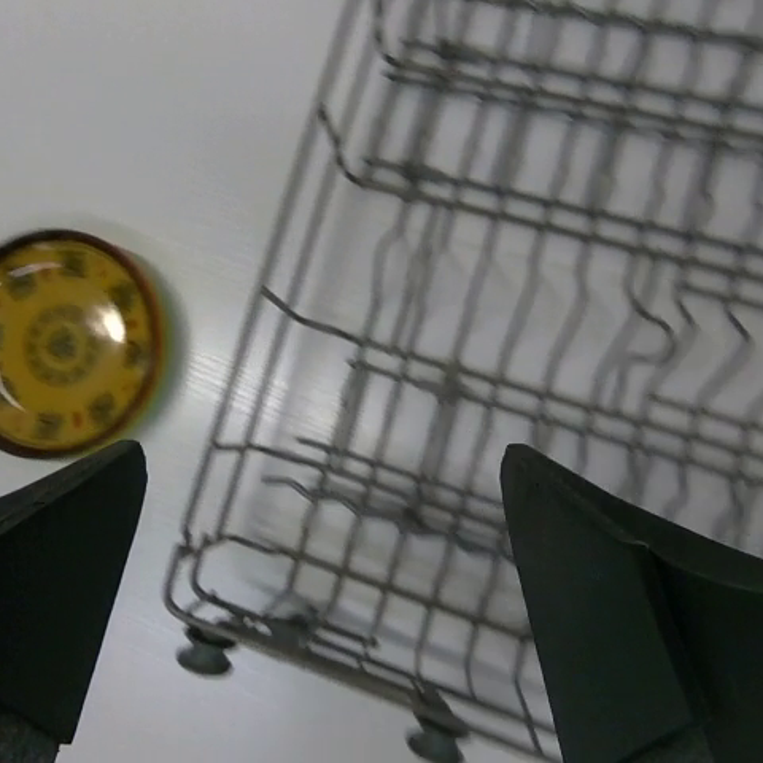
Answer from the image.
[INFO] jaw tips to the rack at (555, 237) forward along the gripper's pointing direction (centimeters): 23.4
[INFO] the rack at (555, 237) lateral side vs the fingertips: right
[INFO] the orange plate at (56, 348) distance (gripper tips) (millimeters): 325
